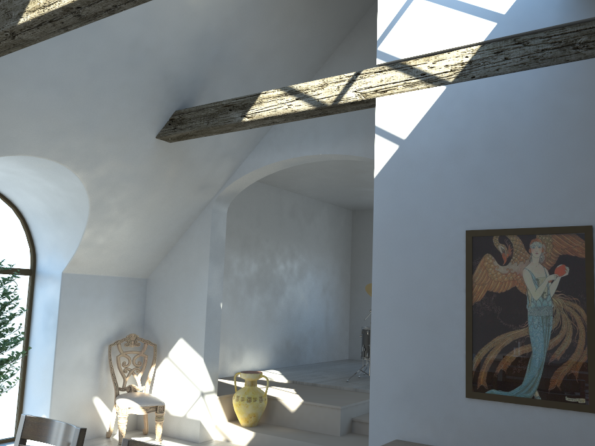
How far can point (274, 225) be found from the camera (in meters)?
9.41

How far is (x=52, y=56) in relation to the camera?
437cm

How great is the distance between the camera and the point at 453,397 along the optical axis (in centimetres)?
359

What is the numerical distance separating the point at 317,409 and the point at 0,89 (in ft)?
14.5

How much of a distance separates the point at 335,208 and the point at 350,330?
2.42 meters

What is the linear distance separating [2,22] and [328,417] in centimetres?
486

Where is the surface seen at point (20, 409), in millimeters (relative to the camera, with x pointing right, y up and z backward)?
(-3005, -2024, -6280)

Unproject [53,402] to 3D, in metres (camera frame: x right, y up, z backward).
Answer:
(-2.56, -1.89, -6.06)

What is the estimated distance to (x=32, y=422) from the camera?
2766 millimetres

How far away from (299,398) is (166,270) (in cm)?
220

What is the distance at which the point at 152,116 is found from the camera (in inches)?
209

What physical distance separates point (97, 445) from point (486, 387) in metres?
4.43

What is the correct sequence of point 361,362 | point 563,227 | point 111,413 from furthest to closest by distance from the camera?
point 361,362, point 111,413, point 563,227

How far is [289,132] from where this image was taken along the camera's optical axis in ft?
20.4

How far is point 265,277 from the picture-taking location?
9140mm

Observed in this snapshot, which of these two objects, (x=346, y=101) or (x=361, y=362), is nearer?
(x=346, y=101)

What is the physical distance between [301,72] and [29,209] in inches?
128

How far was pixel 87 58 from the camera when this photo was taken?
453 cm

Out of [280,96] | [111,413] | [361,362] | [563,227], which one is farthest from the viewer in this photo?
[361,362]

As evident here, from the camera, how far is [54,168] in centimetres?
530

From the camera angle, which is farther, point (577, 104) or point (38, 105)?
point (38, 105)

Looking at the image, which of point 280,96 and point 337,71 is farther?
point 337,71

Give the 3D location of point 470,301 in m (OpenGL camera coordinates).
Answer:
(1.09, -0.50, -3.60)
